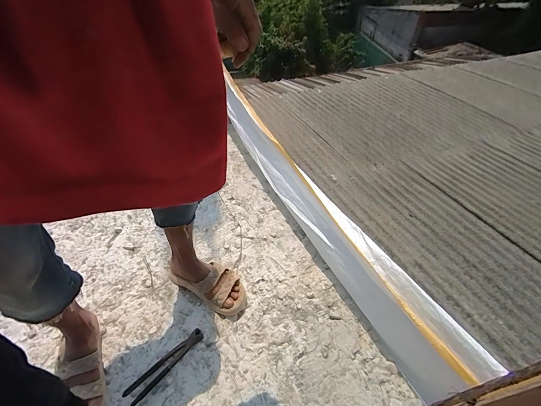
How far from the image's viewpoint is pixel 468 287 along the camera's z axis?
1.610m

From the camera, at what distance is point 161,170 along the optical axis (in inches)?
5.81

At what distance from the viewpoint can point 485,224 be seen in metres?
1.971

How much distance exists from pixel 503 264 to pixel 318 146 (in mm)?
1489

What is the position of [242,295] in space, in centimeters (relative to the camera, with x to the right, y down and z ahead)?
(-8.4, 26.9, 82.9)

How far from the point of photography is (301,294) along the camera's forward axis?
0.875m

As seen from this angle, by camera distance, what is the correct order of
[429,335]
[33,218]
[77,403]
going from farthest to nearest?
[429,335]
[77,403]
[33,218]

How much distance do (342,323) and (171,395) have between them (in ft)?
1.561

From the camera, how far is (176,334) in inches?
29.70

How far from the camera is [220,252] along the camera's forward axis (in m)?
0.955

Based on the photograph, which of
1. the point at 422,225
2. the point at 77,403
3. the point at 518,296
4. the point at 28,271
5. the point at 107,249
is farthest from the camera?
the point at 422,225

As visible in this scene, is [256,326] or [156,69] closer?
[156,69]

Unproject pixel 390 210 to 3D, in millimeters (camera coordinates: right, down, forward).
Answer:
(788, 56, 2005)

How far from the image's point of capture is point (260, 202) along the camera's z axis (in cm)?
114.4

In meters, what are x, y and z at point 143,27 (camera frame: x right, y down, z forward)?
(-0.048, -0.066, 0.110)

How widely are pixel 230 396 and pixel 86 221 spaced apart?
2.562ft

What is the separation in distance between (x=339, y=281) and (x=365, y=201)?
1246 millimetres

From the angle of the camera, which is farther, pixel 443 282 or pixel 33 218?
pixel 443 282

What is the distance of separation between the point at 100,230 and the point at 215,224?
0.410 m

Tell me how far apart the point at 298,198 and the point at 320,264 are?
0.235 metres

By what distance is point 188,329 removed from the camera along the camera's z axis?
30.18 inches

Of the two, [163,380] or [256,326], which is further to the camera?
[256,326]

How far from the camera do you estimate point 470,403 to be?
0.890 ft
